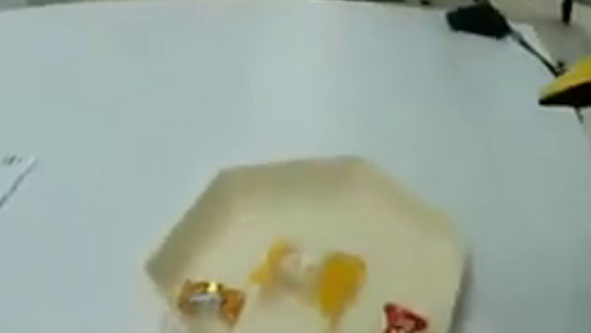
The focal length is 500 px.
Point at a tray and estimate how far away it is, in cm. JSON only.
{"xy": [326, 203], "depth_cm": 39.9}
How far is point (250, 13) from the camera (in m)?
0.725
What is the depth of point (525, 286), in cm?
32.6
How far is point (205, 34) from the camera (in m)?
0.680
